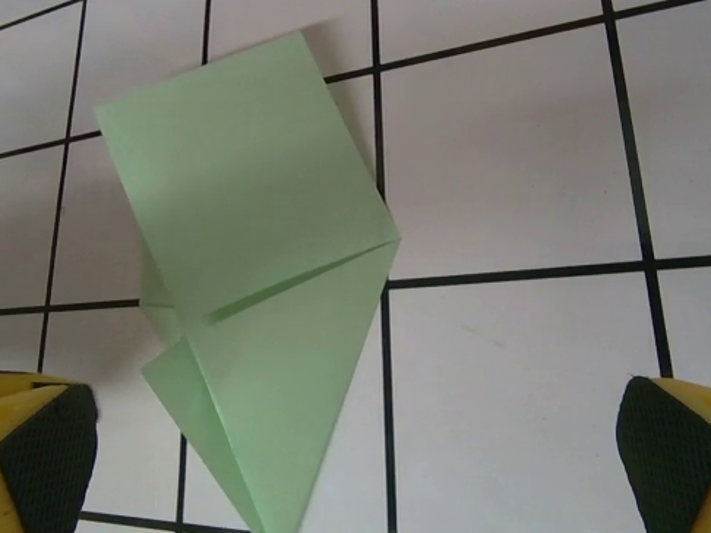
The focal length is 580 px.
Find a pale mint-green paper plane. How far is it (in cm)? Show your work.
Location: (271, 235)
Opposite edges: (185, 75), (326, 450)
Apparent size = sqrt((326 - 185)^2 + (450 - 75)^2) = 401 px
True size ≈ 16.7 cm
Distance from the camera = focal length * true size / apparent size = 580 * 16.7 / 401 = 24.2 cm
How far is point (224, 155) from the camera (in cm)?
24.2
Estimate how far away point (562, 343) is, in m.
0.208
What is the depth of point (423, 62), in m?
0.260
